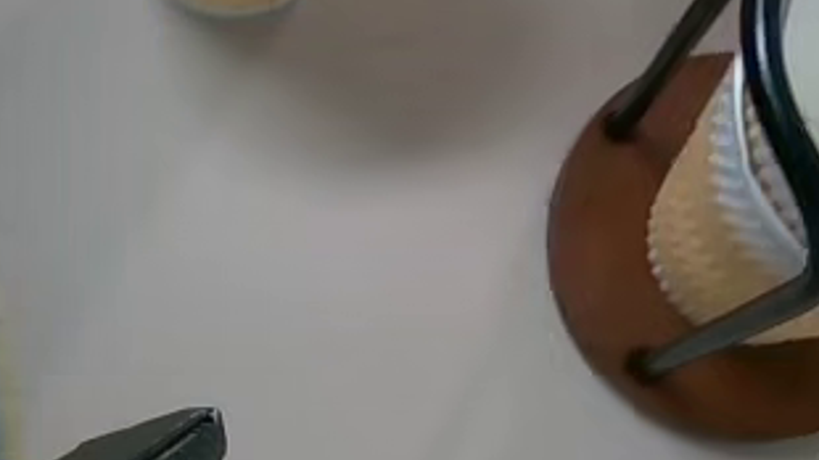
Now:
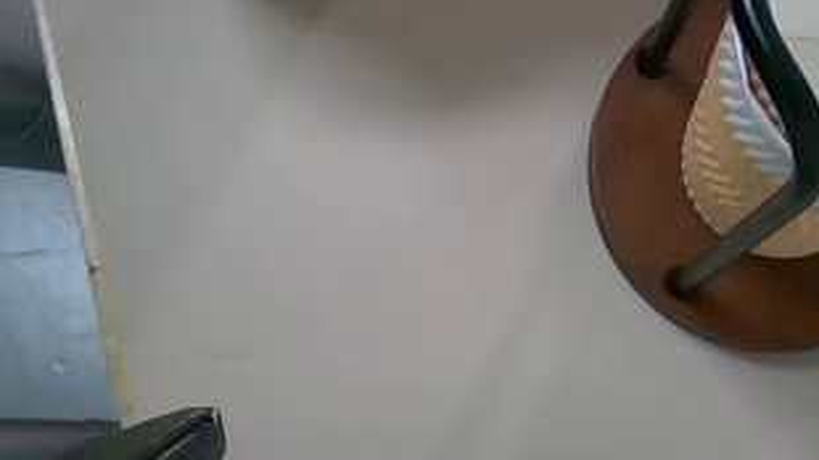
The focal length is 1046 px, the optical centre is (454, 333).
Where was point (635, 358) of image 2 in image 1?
[590, 446]
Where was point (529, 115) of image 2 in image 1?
[486, 177]
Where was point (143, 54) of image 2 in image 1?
[61, 85]
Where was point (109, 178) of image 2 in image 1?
[14, 222]
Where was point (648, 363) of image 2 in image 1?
[604, 452]
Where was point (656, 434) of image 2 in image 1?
out of view
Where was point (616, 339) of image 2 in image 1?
[571, 425]
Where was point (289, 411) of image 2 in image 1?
out of view
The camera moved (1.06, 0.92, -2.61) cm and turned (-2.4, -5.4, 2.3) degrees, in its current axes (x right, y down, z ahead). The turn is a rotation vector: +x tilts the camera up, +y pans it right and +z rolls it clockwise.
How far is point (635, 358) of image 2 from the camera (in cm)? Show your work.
In image 1: (590, 446)
Lens distortion: small
Without the rotation = (590, 446) rotated by (2.4, 5.4, -2.3) degrees = (695, 396)
Shift in x = 695 - 635 = 60 px
Pixels from centre = 695 - 454 = 241 px
Depth = (focal length * move right - pixels from centre * move ahead) / shift = (1046 * 1.06 - 241 * (-2.61)) / 60 = (1108.76 - (-629.01)) / 60 = 1737.77 / 60 = 29.0 cm
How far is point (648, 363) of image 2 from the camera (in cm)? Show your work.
In image 1: (604, 452)
Lens distortion: small
Without the rotation = (604, 452) rotated by (2.4, 5.4, -2.3) degrees = (709, 401)
Shift in x = 709 - 648 = 61 px
Pixels from centre = 709 - 454 = 255 px
Depth = (focal length * move right - pixels from centre * move ahead) / shift = (1046 * 1.06 - 255 * (-2.61)) / 61 = (1108.76 - (-665.55)) / 61 = 1774.31 / 61 = 29.1 cm
